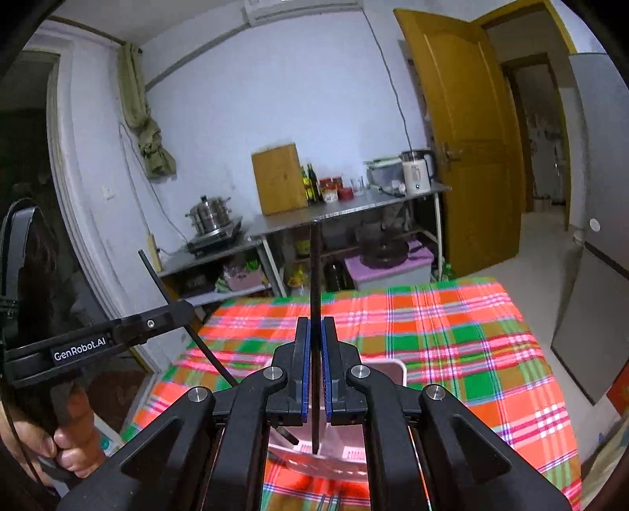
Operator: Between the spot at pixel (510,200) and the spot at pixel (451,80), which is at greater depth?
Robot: spot at pixel (510,200)
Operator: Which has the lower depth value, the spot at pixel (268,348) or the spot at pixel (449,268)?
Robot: spot at pixel (268,348)
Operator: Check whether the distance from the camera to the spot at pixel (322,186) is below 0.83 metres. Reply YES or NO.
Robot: NO
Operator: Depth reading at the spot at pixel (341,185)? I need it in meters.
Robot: 1.57
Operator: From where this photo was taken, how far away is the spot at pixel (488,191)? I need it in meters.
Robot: 1.30
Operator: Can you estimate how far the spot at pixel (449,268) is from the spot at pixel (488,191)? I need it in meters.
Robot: 0.64
